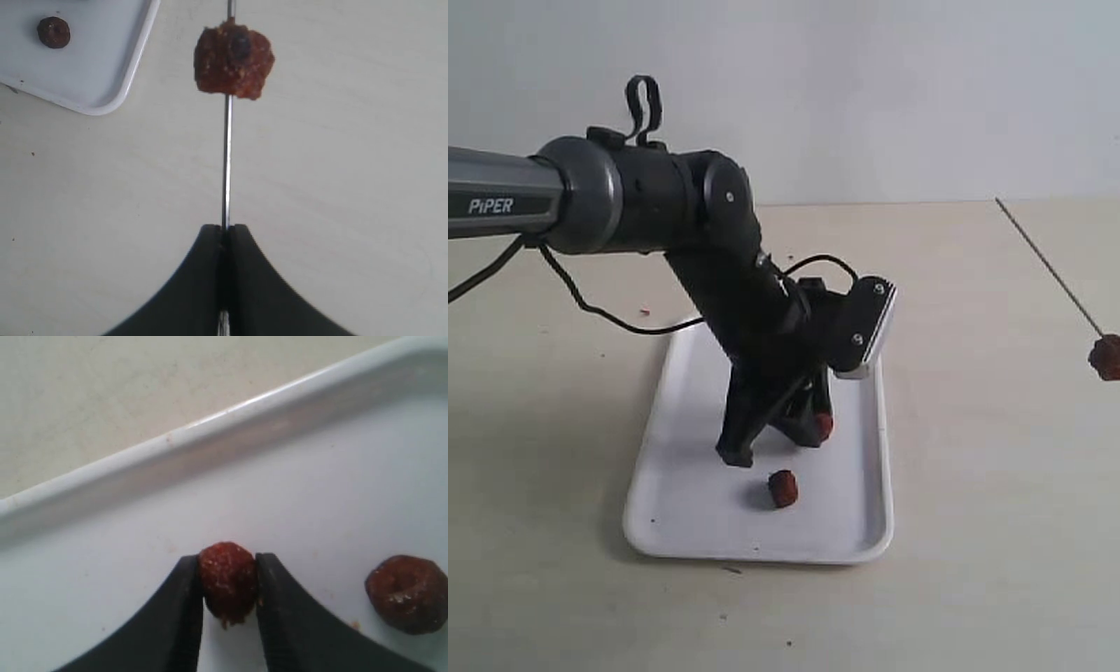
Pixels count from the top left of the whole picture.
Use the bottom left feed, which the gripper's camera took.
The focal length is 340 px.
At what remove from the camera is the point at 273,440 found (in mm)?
129

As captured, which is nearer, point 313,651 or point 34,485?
point 313,651

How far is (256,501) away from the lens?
13.2 centimetres

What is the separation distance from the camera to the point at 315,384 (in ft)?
0.394

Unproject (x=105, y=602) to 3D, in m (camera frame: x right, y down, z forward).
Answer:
(-0.049, 0.048, 0.144)

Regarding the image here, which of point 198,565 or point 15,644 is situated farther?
point 15,644

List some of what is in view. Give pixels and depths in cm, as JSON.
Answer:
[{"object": "tray floor", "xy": [336, 476], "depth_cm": 12.7}]

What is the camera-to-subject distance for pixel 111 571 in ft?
0.470

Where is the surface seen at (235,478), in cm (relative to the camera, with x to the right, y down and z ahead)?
(0.5, -0.4, 13.3)

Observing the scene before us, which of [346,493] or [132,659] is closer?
[132,659]

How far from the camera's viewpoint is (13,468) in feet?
0.497

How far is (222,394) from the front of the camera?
135 millimetres

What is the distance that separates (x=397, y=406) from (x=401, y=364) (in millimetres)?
14

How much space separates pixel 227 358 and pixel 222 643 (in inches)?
4.37

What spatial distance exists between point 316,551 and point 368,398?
0.191 ft

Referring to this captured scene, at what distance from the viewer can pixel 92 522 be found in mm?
144

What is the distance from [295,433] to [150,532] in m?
0.069

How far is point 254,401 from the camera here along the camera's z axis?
124mm
